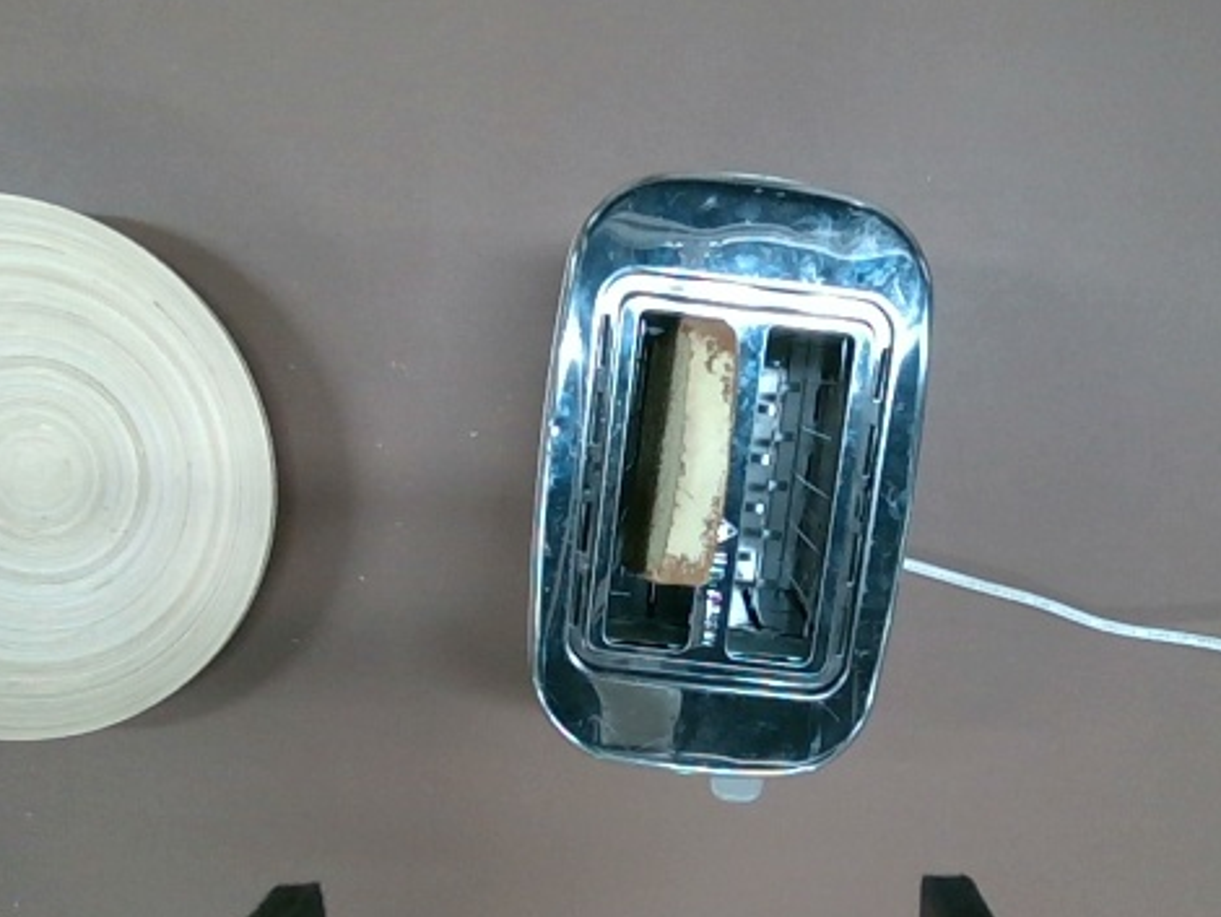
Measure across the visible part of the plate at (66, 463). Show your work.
True size: about 29.0 cm
Edge pixels: (64, 209), (64, 733)
Size in pixels = 733 - 209 = 524 px
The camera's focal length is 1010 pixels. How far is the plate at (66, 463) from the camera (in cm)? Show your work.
Depth = focal length * true size / size in pixels = 1010 * 29.0 / 524 = 55.9 cm
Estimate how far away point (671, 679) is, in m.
0.425
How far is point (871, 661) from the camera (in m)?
0.429
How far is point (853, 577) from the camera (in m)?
0.424
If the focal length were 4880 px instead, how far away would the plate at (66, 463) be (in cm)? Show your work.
Depth = focal length * true size / size in pixels = 4880 * 29.0 / 524 = 270.1 cm
